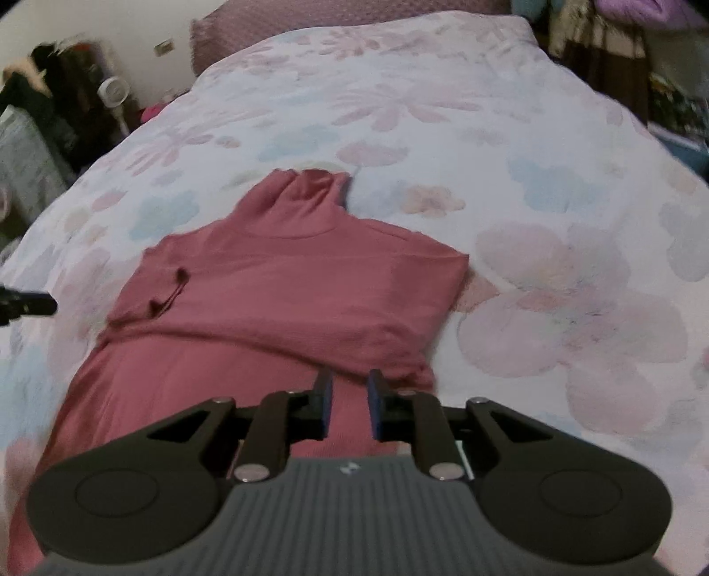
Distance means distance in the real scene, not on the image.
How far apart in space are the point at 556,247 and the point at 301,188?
309 mm

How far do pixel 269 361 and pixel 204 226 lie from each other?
0.872ft

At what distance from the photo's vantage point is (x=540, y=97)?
0.569 metres

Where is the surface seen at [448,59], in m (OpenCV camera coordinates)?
(0.343, -0.823, 0.884)

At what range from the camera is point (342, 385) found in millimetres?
239

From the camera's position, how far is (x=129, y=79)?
5.859 feet

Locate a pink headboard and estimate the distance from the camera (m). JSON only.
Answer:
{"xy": [309, 17], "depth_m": 1.281}

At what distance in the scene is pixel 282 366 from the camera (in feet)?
0.825

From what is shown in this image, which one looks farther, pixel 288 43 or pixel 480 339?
pixel 288 43

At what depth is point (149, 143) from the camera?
842mm

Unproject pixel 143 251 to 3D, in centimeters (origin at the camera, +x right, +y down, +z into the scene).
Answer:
(-30.0, -6.7, 41.4)

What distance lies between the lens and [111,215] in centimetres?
54.3

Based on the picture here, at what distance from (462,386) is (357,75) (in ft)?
3.250

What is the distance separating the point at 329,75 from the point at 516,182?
0.859 m

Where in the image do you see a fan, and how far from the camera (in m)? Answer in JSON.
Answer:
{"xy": [113, 90], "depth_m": 1.526}

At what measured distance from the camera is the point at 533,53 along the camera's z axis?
0.798m

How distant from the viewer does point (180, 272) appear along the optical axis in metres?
0.355

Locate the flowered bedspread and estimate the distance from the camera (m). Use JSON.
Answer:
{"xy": [553, 221], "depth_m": 0.313}

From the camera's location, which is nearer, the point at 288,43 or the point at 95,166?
the point at 95,166
